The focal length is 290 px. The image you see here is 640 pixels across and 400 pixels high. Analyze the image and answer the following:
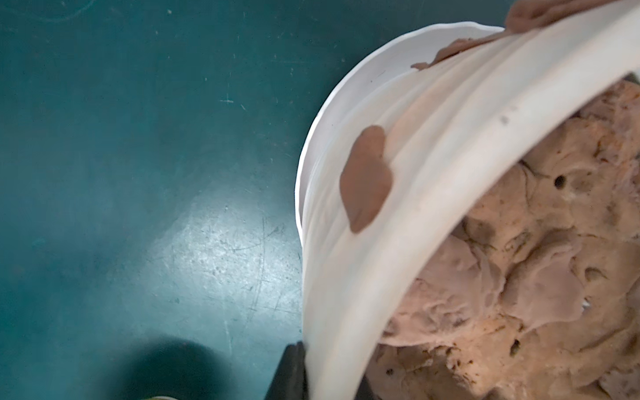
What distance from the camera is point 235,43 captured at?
0.648 ft

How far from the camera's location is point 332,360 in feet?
0.203

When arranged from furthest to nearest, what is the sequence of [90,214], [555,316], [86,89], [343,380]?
[90,214]
[86,89]
[555,316]
[343,380]

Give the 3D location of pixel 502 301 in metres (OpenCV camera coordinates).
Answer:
(0.075, 0.039, 0.120)

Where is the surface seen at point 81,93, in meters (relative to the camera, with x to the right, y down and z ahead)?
(-0.160, -0.067, 0.199)

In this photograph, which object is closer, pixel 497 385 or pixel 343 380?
pixel 343 380

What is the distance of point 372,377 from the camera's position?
113 millimetres

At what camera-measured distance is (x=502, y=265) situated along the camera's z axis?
0.384ft

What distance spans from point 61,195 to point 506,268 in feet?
0.924

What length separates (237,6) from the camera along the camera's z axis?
0.631 ft

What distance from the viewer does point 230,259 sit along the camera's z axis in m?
0.237

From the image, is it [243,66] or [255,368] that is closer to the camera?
[243,66]

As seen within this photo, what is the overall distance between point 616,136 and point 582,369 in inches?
3.87

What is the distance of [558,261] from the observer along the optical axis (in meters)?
0.118

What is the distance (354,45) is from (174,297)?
0.228m

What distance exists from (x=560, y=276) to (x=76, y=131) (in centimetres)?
28.9

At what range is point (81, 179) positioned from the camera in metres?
0.214

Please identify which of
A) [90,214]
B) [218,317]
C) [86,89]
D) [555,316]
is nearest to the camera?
[555,316]

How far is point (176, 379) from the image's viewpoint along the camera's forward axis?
0.864 ft

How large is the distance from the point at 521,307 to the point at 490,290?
0.064 ft

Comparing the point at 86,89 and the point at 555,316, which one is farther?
the point at 86,89

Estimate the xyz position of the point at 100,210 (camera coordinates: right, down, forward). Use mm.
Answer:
(-162, 7, 220)

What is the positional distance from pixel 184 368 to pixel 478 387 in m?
0.239
